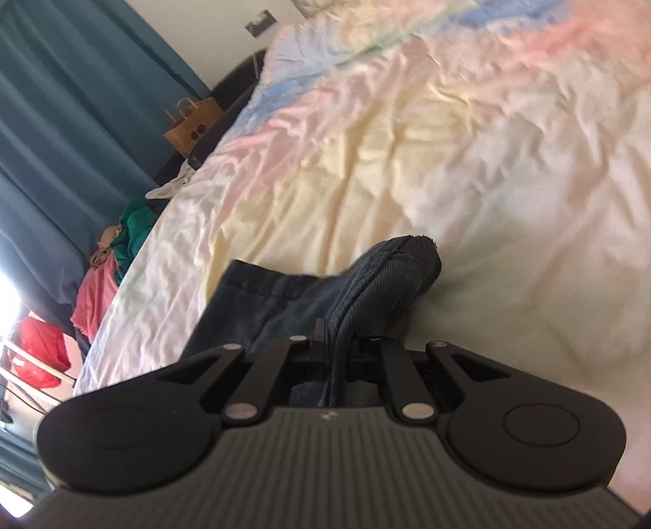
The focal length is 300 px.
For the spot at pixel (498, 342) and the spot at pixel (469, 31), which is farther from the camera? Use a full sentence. Of the two, the spot at pixel (498, 342) and the spot at pixel (469, 31), the farther is the spot at pixel (469, 31).
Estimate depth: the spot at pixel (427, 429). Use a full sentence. The spot at pixel (427, 429) lies at roughly 52 millimeters from the camera.
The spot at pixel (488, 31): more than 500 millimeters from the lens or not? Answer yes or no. No
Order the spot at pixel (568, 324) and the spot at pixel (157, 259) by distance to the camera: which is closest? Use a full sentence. Between the spot at pixel (568, 324) and the spot at pixel (157, 259), the one closer to the camera is the spot at pixel (568, 324).
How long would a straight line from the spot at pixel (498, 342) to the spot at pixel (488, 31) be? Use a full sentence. The segment joining the spot at pixel (498, 342) and the spot at pixel (488, 31) has a length of 414 millimeters.
